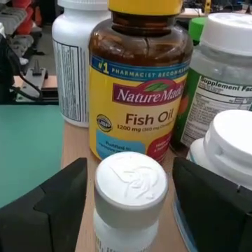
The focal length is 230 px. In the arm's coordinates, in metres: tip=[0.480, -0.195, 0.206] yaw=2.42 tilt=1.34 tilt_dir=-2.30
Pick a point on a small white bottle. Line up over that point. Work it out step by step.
Small white bottle: at (130, 192)
Spot straight below the gripper: (129, 165)
Offset right in the image ≈ -0.001 m
Offset up in the image ≈ -0.020 m
Image right, in the arm's axes = (cos(yaw), sin(yaw)) = (cos(2.42), sin(2.42)) = (-0.751, 0.661)
Image up, in the arm's axes = (-sin(yaw), cos(yaw)) = (-0.661, -0.751)
Move = offset right · image right + offset up · image up = -0.001 · (-0.751, 0.661) + (-0.020) · (-0.661, -0.751) = (0.014, 0.014) m
Goal = tip + move = (0.480, -0.195) + (0.014, 0.014) = (0.494, -0.181) m
Distance to move = √(0.014² + 0.014²) = 0.01980 m
Lined up before the move (within 0.02 m)? 0.01980 < 0.02, so yes
